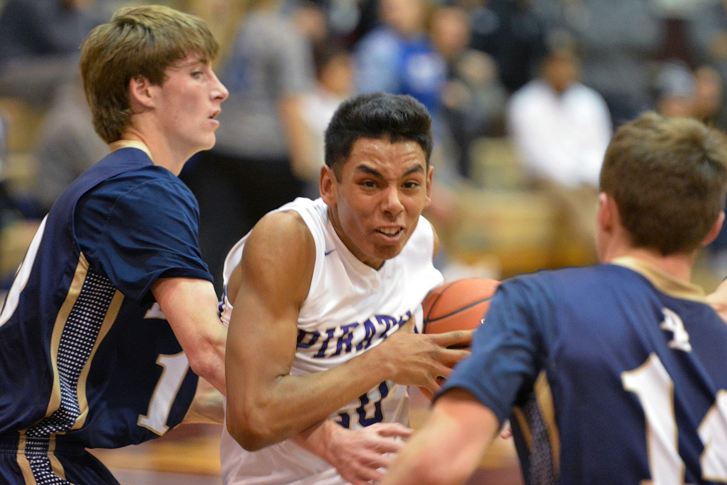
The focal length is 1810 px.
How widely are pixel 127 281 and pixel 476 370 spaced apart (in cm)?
162

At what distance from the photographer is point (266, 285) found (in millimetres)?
4820

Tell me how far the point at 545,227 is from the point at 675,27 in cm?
684

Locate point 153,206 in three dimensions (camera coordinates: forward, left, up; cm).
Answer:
(505, 59, 10)

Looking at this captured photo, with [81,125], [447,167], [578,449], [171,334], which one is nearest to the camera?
[578,449]

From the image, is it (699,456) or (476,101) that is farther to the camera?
(476,101)

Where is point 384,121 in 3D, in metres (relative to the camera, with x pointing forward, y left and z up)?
(5.12, -0.06, 0.34)

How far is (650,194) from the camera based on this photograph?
393 cm

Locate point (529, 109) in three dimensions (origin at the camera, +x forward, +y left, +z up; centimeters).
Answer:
(1984, -182, 146)

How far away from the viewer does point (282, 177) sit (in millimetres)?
13937

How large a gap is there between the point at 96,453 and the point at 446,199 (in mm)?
7454

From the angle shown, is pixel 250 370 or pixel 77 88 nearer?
pixel 250 370

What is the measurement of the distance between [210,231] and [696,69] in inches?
493

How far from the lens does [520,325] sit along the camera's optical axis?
367cm

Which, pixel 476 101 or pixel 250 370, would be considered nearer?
pixel 250 370

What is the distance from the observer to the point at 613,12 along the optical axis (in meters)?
22.1

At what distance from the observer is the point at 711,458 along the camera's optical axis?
378 centimetres

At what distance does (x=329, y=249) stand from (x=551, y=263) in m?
15.2

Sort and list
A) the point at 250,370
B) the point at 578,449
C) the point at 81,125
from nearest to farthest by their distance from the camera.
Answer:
the point at 578,449
the point at 250,370
the point at 81,125

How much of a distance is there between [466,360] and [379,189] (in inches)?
58.5

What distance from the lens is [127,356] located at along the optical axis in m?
5.32

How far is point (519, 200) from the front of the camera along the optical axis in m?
19.8

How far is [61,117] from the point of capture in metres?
14.0
